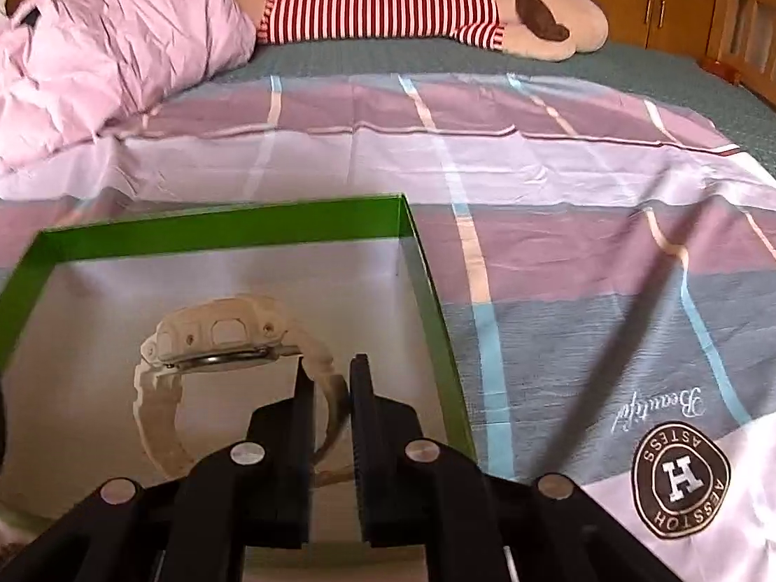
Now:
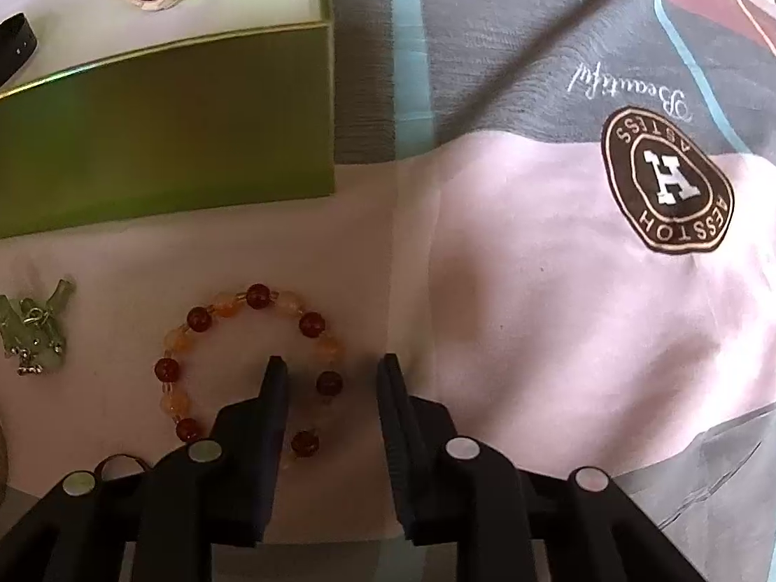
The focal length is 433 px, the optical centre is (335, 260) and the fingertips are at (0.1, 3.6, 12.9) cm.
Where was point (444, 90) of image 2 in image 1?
[523, 455]
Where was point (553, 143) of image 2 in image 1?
[597, 481]
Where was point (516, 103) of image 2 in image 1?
[574, 469]
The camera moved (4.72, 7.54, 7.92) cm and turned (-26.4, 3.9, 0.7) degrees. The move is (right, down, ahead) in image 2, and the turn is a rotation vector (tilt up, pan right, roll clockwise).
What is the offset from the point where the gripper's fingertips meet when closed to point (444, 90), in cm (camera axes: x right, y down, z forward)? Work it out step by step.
Match in image 1: (523, 455)
Lens distortion: too large to triangulate
Depth ≈ 16.8 cm
Right of the camera ≈ 4.6 cm
Down from the camera ≈ -7.2 cm
From the fingertips = (right, down, depth) - fingertips = (4.6, -7.2, 16.8) - (0.1, 3.6, 12.9) = (4.5, -10.8, 3.9) cm
Between the fingers? no
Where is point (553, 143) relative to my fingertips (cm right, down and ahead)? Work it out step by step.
Match in image 1: (597, 481)
Lens distortion: too large to triangulate
Depth ≈ 15.9 cm
Right of the camera ≈ 9.1 cm
Down from the camera ≈ -4.9 cm
From the fingertips = (right, down, depth) - fingertips = (9.1, -4.9, 15.9) - (0.1, 3.6, 12.9) = (9.0, -8.5, 3.0) cm
Between the fingers? no
